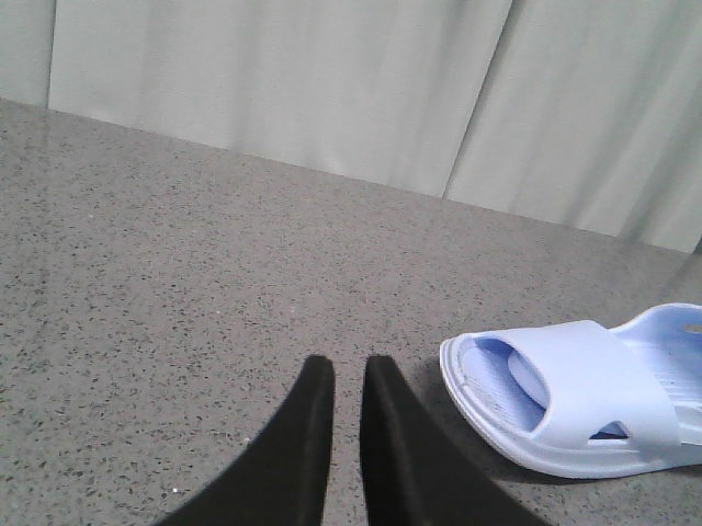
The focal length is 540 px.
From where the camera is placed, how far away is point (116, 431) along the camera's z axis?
10.05 inches

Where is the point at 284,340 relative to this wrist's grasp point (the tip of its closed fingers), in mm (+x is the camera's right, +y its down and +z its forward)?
(-43, 30, 229)

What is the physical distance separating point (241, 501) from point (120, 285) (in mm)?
310

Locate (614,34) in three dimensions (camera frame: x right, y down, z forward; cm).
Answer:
(29.5, -23.2, 61.3)

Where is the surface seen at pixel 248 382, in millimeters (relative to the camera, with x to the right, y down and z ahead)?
(-58, 80, 305)

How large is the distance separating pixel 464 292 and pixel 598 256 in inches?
10.15

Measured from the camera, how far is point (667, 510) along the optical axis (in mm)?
316

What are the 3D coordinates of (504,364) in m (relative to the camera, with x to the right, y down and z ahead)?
(0.098, 0.079, 0.348)

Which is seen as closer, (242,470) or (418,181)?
(242,470)

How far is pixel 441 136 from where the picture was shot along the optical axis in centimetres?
62.7

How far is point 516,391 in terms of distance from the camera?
1.096 ft

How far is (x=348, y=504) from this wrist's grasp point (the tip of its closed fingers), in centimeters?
16.8

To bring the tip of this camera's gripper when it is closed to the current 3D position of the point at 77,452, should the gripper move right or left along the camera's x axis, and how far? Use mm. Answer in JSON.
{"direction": "left", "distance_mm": 120}

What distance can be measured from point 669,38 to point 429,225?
35.3 centimetres

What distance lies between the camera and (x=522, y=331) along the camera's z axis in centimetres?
35.1

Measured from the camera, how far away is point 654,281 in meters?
0.627

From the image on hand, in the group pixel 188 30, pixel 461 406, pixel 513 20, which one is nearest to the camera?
pixel 461 406

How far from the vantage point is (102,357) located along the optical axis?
0.290 metres

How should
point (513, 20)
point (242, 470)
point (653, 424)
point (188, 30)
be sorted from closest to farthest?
point (242, 470), point (653, 424), point (188, 30), point (513, 20)

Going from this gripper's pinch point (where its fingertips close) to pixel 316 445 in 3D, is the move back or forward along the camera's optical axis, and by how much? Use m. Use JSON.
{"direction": "back", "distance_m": 0.037}

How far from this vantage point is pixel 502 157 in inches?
25.50

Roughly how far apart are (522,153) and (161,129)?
0.413 metres

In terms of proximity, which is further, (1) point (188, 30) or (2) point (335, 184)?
(2) point (335, 184)

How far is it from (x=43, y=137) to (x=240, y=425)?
0.356 metres

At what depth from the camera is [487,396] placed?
305mm

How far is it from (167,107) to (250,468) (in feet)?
1.783

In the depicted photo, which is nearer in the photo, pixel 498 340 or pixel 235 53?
pixel 498 340
